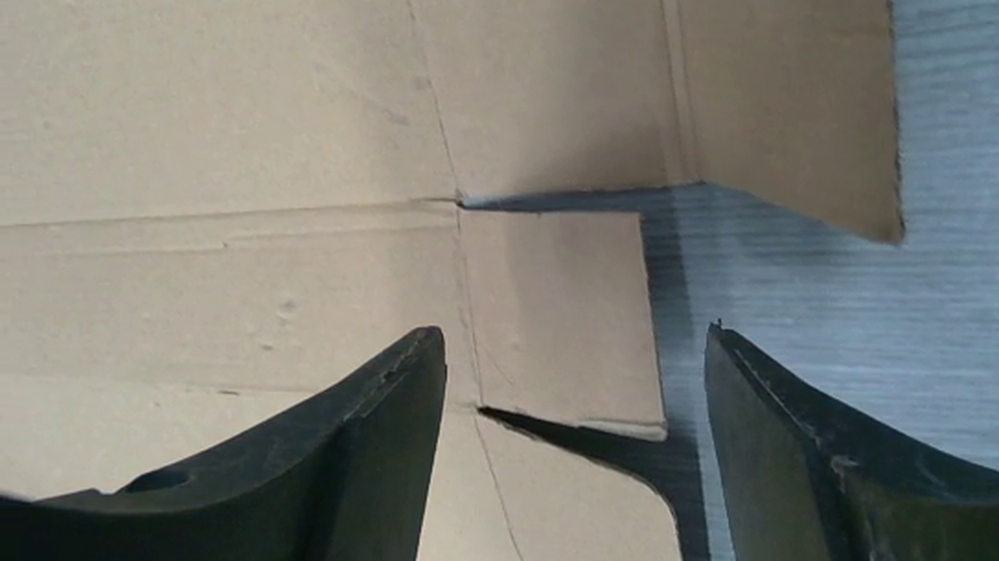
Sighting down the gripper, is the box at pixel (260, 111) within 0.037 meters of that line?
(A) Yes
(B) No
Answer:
B
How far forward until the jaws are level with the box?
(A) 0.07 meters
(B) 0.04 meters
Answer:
A
